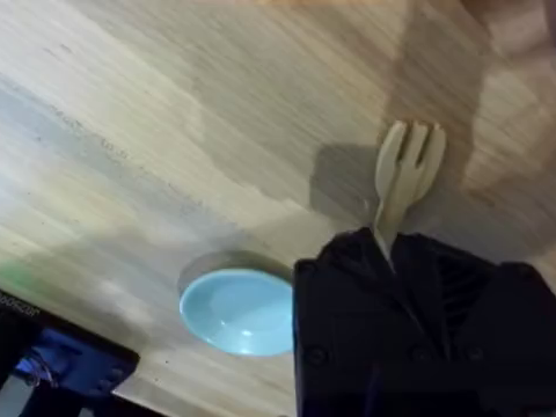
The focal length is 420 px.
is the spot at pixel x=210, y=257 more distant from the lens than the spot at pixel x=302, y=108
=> Yes.
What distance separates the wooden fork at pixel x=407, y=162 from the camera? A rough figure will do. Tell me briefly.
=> I'd say 194 mm.
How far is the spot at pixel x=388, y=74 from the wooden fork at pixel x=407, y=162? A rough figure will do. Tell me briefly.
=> I'd say 48 mm.
